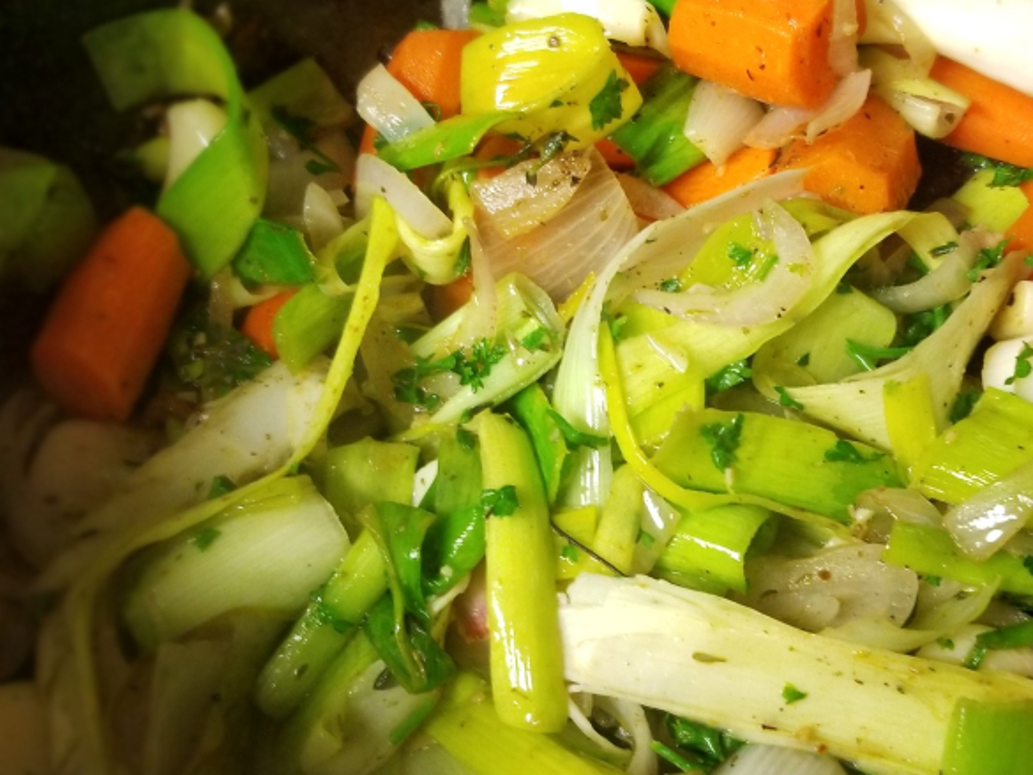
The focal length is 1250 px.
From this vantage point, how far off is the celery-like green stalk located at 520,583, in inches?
Around 7.2 inches.

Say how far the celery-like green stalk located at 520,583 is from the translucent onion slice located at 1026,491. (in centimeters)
Around 7.3 centimeters.

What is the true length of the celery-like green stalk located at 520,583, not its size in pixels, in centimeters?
4.7 centimeters or so.

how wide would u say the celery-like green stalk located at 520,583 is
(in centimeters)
It's about 1.0 centimeters across.

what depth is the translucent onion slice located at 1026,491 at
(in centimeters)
Around 17.1 centimeters.

